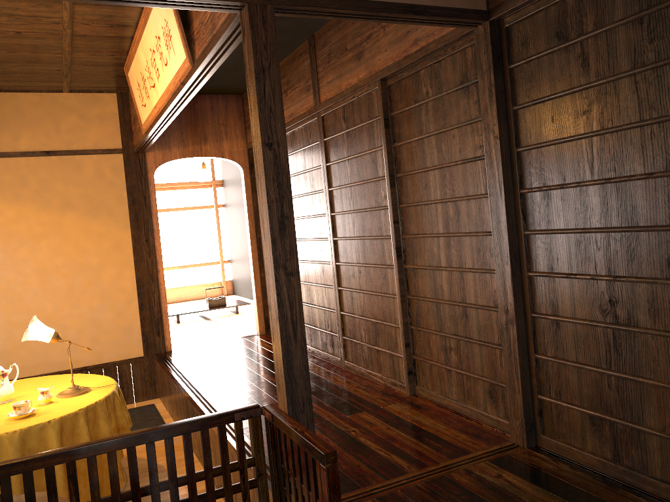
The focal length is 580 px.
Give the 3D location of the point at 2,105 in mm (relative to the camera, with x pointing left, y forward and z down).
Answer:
(3003, 5246, -1165)

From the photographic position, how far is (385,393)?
377cm

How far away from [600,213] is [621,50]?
2.04ft

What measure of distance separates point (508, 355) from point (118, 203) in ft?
13.8

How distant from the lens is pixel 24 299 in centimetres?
529

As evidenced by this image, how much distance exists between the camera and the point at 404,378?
12.1 ft

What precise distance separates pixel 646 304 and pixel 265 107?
5.29 feet

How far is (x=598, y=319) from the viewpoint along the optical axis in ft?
7.78

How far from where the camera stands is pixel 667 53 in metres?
2.00

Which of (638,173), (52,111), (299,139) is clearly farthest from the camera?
(52,111)

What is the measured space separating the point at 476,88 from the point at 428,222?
0.84m

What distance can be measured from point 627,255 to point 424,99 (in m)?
1.52

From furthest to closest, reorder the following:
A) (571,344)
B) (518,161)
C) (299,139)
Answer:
(299,139) → (518,161) → (571,344)

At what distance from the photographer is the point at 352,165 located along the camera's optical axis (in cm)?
410

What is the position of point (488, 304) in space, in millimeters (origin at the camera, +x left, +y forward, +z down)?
(-790, 2985, 361)

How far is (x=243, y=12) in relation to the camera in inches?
88.2

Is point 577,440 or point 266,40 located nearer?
point 266,40

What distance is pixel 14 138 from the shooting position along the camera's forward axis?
17.3ft

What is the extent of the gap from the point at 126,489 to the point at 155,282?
240 cm

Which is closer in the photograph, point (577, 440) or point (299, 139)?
point (577, 440)

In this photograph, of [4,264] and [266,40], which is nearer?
[266,40]

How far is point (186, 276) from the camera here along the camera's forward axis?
14203 mm

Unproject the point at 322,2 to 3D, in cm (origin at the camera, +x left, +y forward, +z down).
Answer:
(5, 232, -93)
